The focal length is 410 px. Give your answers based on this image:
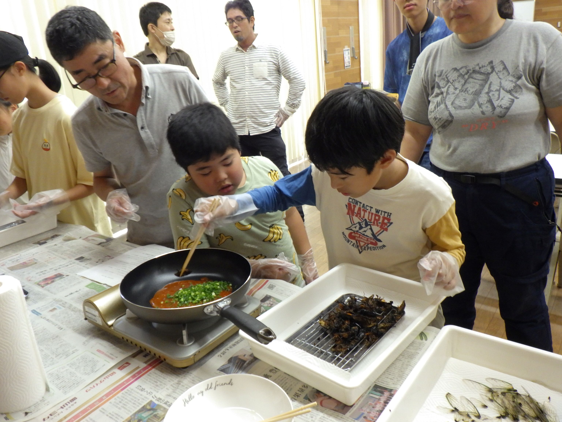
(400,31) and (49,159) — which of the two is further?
(400,31)

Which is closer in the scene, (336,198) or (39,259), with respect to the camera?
(336,198)

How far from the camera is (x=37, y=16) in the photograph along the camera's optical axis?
278cm

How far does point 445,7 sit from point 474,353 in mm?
1168

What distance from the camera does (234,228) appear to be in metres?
1.51

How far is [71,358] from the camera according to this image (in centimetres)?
106

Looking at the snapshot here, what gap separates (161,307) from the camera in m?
1.07

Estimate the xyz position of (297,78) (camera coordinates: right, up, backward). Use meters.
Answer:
(0.15, 1.19, -3.68)

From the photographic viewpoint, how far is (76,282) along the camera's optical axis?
147 centimetres

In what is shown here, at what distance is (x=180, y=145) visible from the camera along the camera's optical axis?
1.32m

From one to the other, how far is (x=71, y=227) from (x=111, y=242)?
0.36 m

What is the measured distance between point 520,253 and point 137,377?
1.37 meters

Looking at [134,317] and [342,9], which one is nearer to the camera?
[134,317]

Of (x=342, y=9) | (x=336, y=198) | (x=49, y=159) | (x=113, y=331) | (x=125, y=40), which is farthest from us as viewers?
(x=342, y=9)

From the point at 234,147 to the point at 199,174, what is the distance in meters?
0.15

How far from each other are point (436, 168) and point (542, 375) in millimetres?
1035

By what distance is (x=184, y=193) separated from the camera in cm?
147

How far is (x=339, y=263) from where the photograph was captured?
1.42 m

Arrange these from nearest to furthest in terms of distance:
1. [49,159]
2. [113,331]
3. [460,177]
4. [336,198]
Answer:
[113,331], [336,198], [460,177], [49,159]

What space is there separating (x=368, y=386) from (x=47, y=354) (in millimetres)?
840

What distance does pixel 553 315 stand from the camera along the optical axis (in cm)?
227

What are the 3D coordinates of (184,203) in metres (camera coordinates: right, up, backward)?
(-0.35, 0.03, -1.46)

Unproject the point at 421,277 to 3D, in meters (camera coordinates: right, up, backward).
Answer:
(0.36, -0.17, -1.04)
